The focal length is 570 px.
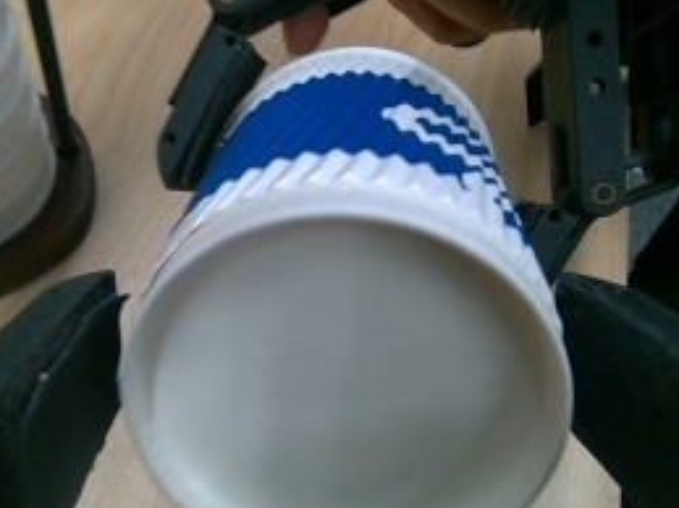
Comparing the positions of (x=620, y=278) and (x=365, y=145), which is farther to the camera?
(x=620, y=278)

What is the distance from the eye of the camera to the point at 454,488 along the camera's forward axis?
0.072 meters

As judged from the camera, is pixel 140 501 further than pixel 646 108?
Yes

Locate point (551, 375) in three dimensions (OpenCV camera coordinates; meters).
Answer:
(0.023, 0.014, 0.066)

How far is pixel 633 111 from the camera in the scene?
0.145m

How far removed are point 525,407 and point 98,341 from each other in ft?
0.189

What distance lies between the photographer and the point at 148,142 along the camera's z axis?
0.243 metres

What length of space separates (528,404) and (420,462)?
0.015m

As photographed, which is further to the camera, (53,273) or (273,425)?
(53,273)

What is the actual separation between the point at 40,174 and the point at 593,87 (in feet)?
0.563

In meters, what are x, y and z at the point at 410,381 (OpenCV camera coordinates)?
(0.008, 0.015, 0.068)

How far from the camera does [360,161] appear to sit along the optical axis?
68mm

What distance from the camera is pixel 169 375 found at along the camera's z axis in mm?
68

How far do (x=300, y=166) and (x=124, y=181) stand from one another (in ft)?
0.604

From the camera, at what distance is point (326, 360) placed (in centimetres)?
6.6

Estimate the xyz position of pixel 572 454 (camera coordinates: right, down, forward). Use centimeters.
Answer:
(8.1, 7.0, 20.6)

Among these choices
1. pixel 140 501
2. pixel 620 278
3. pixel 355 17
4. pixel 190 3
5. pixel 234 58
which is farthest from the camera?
pixel 355 17

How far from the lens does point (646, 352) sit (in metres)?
0.075

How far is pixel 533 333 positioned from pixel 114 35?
0.276 meters

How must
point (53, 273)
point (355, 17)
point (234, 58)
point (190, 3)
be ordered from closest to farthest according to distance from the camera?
point (234, 58) < point (53, 273) < point (190, 3) < point (355, 17)

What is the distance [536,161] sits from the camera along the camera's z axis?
29.0 cm

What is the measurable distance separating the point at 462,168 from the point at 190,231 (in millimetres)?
35

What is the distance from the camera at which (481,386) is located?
0.068 meters
